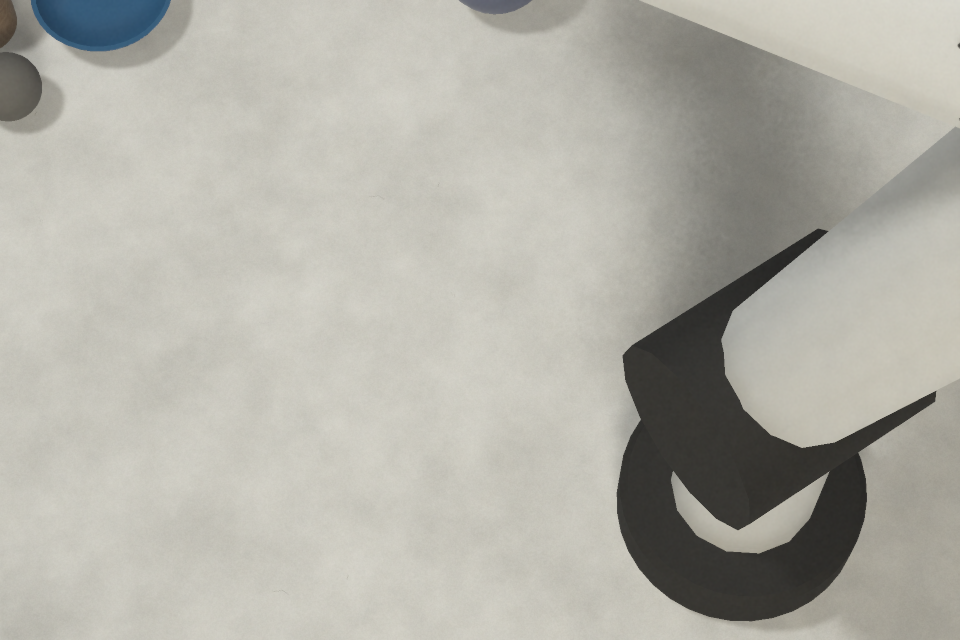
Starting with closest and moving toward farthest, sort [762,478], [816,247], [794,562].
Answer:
[816,247] → [762,478] → [794,562]

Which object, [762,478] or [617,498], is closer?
[762,478]

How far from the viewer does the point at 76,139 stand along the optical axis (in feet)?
4.243

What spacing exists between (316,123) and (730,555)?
35.7 centimetres

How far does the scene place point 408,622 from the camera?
1175 mm

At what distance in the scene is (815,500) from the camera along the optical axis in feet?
3.709

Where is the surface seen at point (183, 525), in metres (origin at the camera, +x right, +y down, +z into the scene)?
(-0.159, 0.110, 1.197)

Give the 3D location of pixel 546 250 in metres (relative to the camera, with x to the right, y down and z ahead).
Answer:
(0.038, -0.039, 1.265)

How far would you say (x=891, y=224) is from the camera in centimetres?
76.7

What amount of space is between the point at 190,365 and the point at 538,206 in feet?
0.715

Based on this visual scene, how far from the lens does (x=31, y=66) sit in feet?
4.194

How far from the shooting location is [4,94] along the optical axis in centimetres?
126.6

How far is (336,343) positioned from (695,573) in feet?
0.794

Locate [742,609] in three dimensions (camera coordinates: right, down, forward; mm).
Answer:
(136, 150, 1153)

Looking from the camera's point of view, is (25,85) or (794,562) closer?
(794,562)

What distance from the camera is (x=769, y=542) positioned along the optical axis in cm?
114.3

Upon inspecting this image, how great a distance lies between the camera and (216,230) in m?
1.269

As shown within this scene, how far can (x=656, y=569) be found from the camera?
115.6cm

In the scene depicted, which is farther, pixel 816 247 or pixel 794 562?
pixel 794 562

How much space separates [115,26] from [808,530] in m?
0.506

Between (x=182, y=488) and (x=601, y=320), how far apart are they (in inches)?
9.83

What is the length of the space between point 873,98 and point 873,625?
0.320 m

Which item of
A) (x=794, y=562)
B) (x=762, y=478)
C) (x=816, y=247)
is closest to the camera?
(x=816, y=247)
